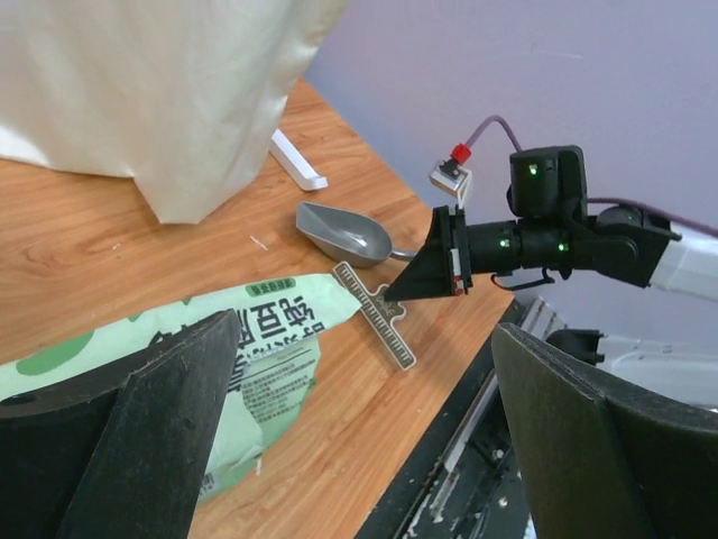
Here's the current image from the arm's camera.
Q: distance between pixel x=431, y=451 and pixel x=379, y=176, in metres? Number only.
0.475

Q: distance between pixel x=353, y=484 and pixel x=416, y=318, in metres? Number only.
0.253

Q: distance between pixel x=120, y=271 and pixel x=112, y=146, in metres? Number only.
0.128

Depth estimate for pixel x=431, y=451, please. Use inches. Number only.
19.9

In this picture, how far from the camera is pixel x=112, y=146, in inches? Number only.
17.1

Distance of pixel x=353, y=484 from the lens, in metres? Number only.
0.411

